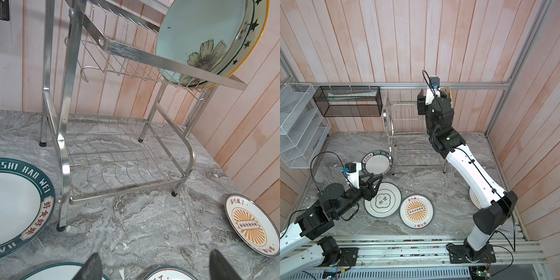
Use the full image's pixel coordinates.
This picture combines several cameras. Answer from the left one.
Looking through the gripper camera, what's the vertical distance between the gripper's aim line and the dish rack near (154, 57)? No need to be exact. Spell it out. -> Up: eight centimetres
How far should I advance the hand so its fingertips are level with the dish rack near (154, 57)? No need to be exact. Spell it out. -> Eighteen centimetres
